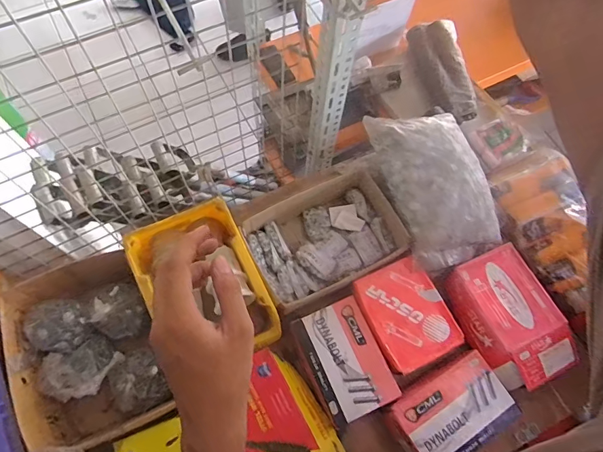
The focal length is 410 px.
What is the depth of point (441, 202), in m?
0.816
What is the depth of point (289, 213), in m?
0.805
